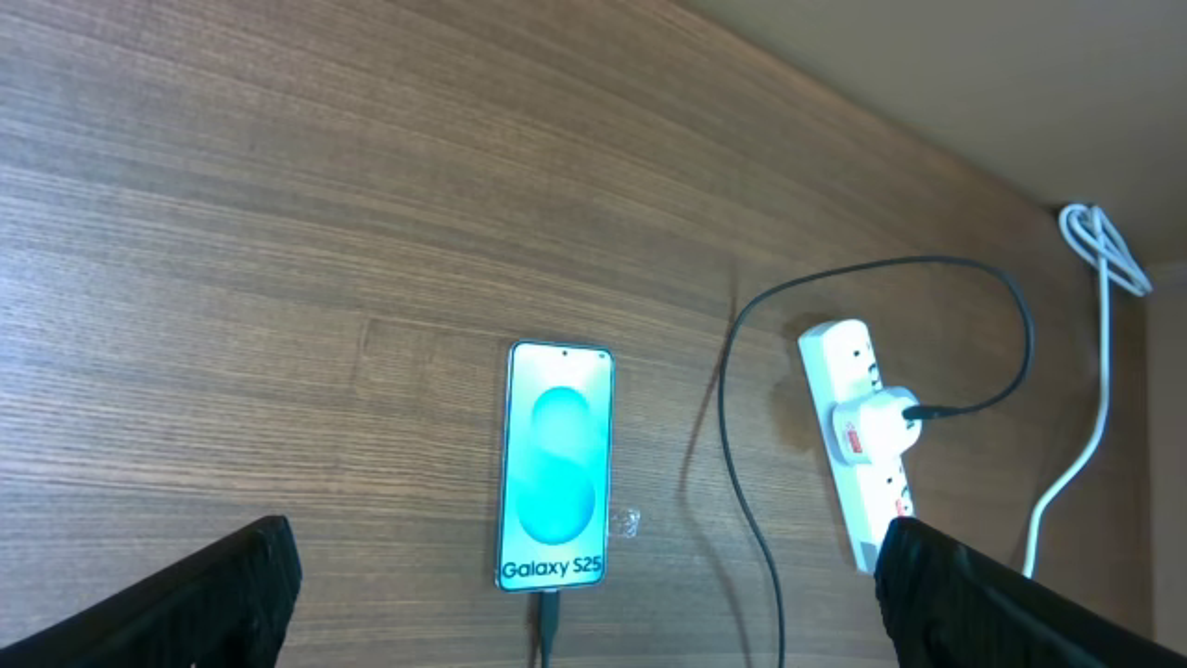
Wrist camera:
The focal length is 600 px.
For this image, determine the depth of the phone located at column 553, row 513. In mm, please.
361
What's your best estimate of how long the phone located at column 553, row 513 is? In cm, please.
14.6
